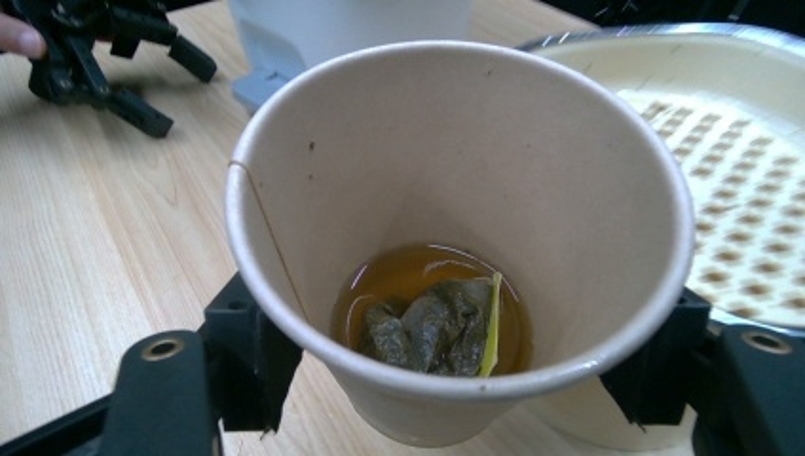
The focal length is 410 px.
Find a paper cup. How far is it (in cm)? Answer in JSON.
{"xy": [456, 190], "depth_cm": 12.3}
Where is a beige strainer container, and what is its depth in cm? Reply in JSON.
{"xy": [750, 190], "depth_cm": 14.9}
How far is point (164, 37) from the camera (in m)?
0.357
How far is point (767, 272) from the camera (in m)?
0.126
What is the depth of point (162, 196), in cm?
29.3
